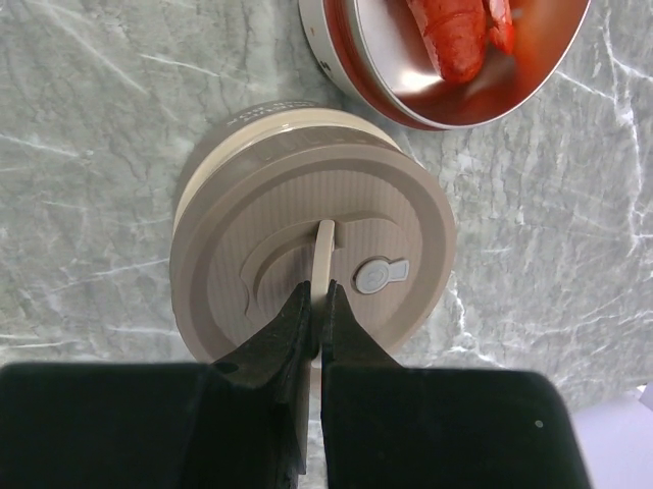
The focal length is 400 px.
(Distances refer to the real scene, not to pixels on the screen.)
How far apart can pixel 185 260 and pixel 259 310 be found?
1.45 inches

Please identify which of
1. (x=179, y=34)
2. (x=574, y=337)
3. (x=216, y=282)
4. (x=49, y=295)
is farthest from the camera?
(x=574, y=337)

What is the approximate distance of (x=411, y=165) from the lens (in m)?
0.141

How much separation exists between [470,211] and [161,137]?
0.196 meters

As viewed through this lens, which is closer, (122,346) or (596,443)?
(122,346)

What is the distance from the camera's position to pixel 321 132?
137 millimetres

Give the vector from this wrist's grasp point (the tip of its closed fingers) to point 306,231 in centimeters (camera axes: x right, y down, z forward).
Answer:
(-0.5, -2.2, -0.3)

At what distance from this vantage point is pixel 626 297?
16.14 inches

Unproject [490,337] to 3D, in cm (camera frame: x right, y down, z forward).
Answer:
(13.7, 8.4, 35.0)

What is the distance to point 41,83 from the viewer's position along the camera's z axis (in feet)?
0.510

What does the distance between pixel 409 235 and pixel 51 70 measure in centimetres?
15.5

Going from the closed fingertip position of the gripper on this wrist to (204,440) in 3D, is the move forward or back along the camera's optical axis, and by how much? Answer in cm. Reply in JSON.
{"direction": "back", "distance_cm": 11.5}

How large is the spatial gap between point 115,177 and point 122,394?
17.5 centimetres

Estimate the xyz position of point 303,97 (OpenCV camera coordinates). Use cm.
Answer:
(-1.5, -7.1, 19.6)

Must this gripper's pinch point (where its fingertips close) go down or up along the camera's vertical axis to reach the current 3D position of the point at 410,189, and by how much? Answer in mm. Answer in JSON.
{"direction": "up", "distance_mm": 38}

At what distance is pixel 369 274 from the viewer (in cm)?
16.0

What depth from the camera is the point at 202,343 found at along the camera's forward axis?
0.148 m

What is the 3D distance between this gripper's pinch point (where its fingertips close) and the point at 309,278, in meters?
0.007

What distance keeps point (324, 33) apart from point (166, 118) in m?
0.080

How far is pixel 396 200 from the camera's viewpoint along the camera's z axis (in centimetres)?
15.3

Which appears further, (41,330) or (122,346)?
(122,346)

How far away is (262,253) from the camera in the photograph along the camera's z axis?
144 millimetres

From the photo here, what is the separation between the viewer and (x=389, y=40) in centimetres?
19.2

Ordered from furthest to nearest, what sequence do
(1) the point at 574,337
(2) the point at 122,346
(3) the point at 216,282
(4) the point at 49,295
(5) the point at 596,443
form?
(5) the point at 596,443
(1) the point at 574,337
(2) the point at 122,346
(4) the point at 49,295
(3) the point at 216,282

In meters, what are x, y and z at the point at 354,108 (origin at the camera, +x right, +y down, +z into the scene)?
(0.011, -0.069, 0.207)

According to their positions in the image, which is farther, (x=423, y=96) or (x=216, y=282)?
(x=423, y=96)

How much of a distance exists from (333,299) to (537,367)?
36.8 cm
